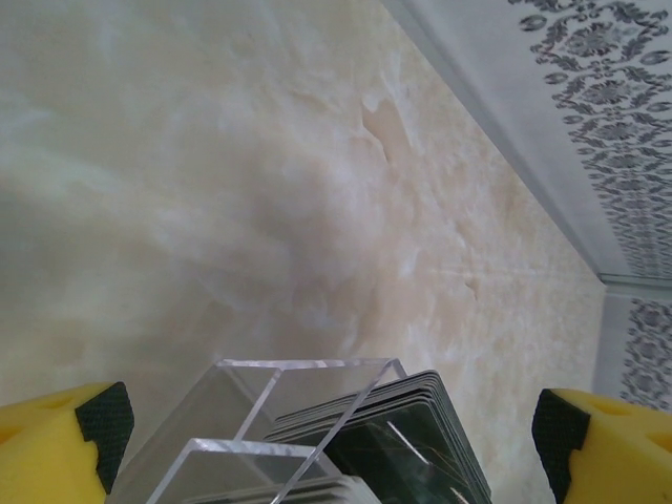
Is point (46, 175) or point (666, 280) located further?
point (666, 280)

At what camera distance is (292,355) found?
17.9 cm

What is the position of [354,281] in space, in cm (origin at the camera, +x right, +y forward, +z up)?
(1.3, 20.6, -1.3)

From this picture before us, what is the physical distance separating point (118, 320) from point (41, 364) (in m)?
0.022

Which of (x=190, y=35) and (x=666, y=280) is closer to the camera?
(x=190, y=35)

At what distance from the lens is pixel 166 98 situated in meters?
0.129

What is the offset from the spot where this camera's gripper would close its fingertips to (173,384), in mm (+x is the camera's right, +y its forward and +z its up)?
(-53, 45, -9)

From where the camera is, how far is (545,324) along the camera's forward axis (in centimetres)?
47.4

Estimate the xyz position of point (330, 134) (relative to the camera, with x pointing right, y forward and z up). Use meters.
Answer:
(0.001, 0.185, 0.054)

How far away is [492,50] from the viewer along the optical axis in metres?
0.265

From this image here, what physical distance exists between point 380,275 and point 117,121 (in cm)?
14.5

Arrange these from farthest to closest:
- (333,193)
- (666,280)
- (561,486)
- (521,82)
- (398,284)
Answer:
(666,280) > (521,82) > (398,284) > (333,193) > (561,486)

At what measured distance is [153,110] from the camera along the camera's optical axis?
0.416 feet

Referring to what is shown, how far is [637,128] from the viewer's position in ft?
1.053

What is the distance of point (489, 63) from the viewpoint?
10.98 inches

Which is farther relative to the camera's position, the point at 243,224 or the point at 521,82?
the point at 521,82

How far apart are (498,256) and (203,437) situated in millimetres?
280

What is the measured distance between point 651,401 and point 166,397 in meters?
0.893

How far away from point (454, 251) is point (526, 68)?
13.5 centimetres

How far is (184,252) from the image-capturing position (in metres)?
0.138

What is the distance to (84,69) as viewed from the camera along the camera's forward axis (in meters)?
0.112

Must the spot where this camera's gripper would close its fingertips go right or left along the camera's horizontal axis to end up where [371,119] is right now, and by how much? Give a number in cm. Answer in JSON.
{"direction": "right", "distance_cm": 2.0}

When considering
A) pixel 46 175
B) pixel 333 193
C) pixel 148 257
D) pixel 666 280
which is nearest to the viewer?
pixel 46 175

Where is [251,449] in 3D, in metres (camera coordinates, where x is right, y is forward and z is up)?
(-0.022, 0.115, -0.054)

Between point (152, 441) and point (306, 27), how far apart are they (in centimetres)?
16.6

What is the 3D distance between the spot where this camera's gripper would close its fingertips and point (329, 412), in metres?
0.030

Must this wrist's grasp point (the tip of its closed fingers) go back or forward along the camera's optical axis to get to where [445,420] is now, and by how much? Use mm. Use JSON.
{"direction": "forward", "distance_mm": 28}
